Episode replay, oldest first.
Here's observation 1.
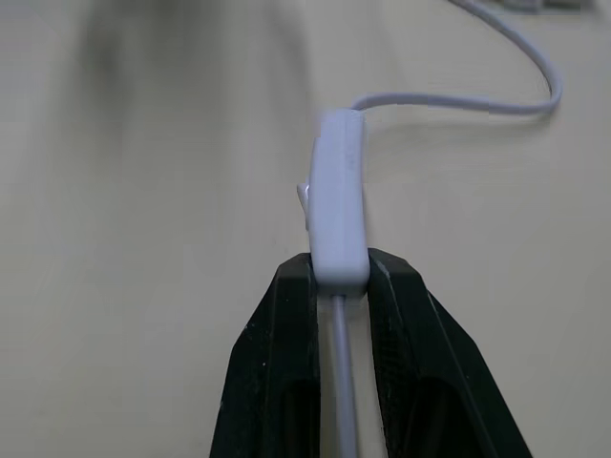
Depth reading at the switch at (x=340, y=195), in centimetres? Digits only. 9.5
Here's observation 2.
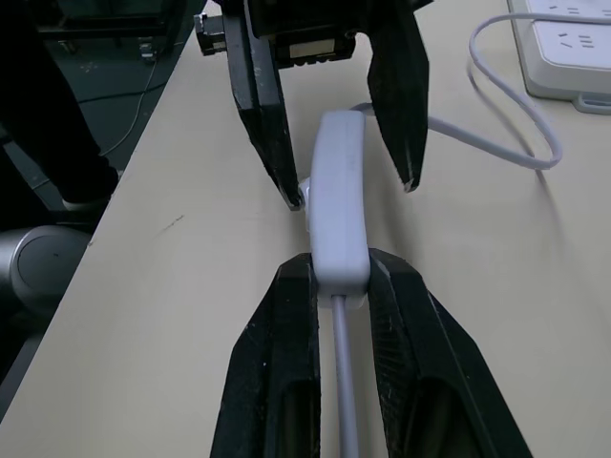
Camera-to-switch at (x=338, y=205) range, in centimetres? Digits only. 9.5
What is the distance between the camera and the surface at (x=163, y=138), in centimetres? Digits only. 24.9
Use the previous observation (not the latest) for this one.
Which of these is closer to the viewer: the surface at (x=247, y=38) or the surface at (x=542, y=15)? surface at (x=247, y=38)
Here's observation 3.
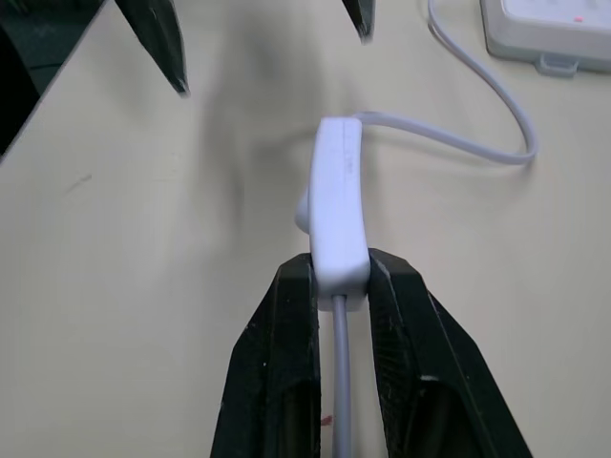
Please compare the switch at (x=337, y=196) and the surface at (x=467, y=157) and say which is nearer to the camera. switch at (x=337, y=196)
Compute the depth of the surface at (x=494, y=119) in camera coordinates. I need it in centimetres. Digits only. 21.9
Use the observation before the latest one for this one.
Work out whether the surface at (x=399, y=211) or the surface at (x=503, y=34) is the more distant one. surface at (x=503, y=34)
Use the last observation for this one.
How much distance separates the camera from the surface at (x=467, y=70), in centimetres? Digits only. 24.4
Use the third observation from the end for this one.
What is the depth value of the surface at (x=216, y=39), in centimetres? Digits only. 18.8
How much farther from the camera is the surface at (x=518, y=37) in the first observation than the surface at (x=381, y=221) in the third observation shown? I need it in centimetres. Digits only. 2.9
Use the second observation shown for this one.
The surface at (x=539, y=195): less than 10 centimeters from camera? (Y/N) N
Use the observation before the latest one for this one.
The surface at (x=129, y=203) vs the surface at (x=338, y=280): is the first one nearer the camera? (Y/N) N
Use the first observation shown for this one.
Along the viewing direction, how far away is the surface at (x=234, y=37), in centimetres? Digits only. 19.0
